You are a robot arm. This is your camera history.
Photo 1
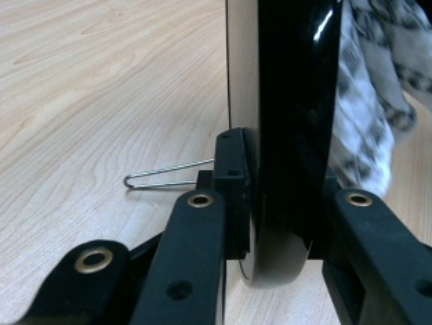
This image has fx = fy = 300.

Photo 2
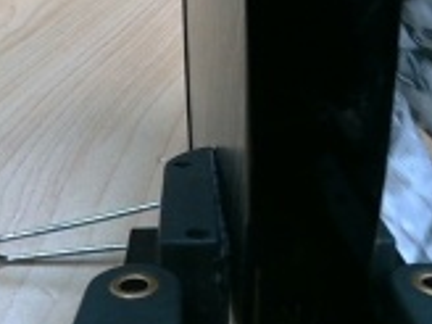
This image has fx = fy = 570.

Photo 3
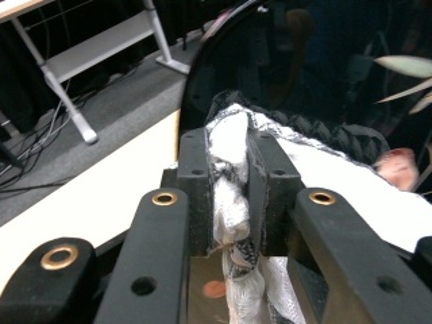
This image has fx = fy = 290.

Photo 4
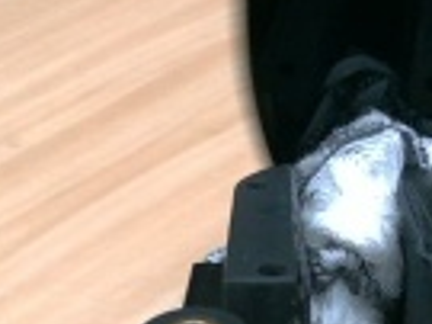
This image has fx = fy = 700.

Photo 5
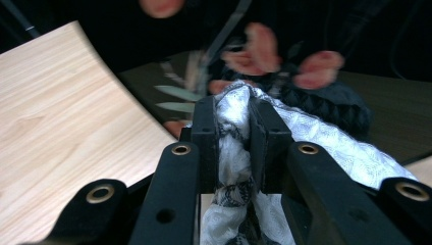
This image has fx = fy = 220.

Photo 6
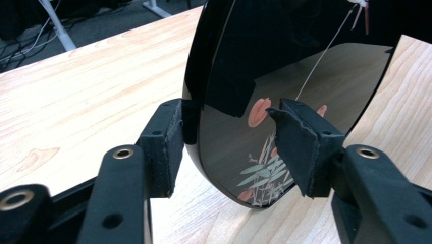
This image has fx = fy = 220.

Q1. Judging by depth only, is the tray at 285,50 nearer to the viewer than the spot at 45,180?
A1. yep

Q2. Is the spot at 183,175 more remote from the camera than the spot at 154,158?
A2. yep

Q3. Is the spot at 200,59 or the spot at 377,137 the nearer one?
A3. the spot at 200,59

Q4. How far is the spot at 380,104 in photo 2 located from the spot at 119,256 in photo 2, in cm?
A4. 16 centimetres

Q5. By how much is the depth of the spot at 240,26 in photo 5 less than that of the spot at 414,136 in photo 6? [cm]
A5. 15 centimetres

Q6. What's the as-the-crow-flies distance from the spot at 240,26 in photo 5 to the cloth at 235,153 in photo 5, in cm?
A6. 5 centimetres

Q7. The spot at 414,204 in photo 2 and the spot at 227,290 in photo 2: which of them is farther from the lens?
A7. the spot at 414,204 in photo 2

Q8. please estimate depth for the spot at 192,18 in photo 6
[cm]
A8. 43 centimetres

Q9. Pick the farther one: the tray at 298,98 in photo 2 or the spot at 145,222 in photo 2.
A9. the spot at 145,222 in photo 2

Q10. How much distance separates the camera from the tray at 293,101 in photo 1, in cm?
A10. 6 centimetres

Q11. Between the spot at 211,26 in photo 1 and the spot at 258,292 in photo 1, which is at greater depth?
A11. the spot at 211,26 in photo 1

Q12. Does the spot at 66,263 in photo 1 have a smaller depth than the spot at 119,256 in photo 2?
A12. yep

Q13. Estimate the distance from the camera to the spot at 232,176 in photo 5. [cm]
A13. 9 centimetres

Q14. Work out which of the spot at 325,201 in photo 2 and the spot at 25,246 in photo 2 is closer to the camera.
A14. the spot at 325,201 in photo 2

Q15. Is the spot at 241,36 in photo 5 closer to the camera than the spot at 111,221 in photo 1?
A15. yep

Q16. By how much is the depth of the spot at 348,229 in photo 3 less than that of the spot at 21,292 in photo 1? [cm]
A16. 10 centimetres

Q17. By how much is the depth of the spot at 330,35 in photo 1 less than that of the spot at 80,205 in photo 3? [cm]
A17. 34 centimetres

